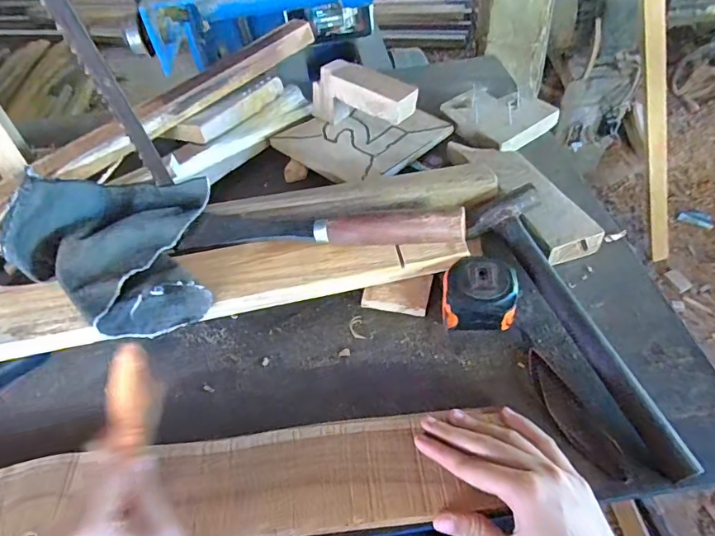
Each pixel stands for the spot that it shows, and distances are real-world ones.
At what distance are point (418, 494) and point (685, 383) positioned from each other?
231 mm

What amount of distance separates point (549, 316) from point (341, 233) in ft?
0.648

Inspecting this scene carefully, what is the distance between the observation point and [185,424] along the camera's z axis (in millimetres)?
370

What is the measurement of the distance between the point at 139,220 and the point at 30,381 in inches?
6.81

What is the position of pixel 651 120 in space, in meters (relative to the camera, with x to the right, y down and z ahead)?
(0.733, -0.367, 1.174)

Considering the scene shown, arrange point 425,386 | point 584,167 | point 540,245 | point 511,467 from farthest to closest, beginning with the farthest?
point 584,167
point 540,245
point 425,386
point 511,467

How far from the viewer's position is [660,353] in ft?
1.272

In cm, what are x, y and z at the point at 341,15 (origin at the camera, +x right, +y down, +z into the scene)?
(-2.8, -44.0, 81.9)

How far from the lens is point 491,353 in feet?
1.317

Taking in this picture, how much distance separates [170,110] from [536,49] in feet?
3.251

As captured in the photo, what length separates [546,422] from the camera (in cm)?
35.3

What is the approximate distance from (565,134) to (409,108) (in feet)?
3.507

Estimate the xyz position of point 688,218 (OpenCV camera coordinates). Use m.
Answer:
(1.067, -0.161, 1.518)

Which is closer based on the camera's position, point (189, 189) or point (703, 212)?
point (189, 189)

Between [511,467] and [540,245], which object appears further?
[540,245]

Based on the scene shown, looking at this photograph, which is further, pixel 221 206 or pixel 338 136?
pixel 338 136

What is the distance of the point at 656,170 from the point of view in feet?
4.129

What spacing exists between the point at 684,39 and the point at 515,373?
1.830 meters

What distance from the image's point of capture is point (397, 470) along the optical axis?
33.1 centimetres

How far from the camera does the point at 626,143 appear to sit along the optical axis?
1659 mm

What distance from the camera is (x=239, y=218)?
0.473 meters

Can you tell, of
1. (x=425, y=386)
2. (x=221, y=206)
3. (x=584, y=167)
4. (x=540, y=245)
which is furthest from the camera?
(x=584, y=167)

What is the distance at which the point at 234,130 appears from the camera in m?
0.577
